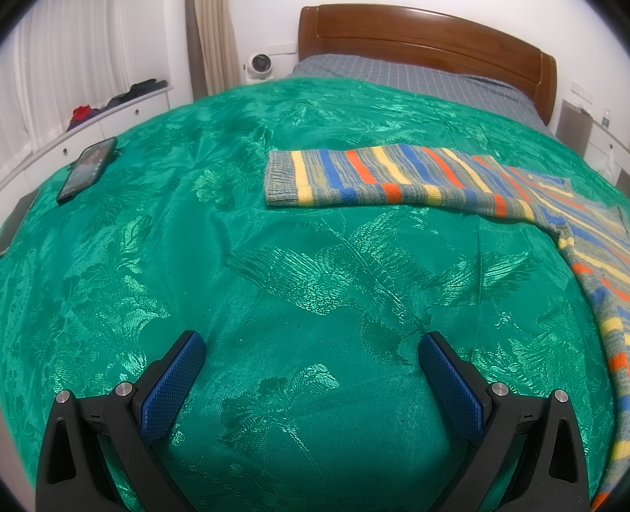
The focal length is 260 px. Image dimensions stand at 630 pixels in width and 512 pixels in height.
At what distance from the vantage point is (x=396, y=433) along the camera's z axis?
0.209 feet

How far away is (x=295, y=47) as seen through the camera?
1514 mm

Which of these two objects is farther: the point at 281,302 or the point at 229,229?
the point at 229,229

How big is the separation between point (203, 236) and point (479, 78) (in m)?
1.770

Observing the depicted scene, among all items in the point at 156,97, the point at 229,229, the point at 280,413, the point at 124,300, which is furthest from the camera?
the point at 156,97

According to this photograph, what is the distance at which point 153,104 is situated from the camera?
139.3cm

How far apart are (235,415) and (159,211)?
14.5cm

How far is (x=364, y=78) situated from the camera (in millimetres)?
1007

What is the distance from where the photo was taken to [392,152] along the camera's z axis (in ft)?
0.675

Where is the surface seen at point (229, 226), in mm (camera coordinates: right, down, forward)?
(-49, -17, 140)

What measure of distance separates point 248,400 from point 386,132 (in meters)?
0.288

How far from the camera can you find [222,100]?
0.466 meters

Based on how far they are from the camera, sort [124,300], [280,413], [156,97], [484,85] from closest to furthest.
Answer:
[280,413], [124,300], [484,85], [156,97]

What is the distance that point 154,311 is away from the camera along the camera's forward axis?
96mm

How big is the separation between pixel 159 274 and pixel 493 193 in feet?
0.743

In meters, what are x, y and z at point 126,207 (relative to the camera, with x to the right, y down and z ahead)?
(-0.151, -0.040, 0.162)

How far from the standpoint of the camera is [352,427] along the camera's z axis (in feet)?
0.218

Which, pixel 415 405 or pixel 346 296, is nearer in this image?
pixel 415 405

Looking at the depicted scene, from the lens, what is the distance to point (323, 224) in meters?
0.139

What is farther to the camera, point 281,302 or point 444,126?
point 444,126

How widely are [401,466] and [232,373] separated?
2.56 inches

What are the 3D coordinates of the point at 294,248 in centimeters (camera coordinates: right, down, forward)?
(-1.0, -0.4, 12.7)

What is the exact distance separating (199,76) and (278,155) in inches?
86.54
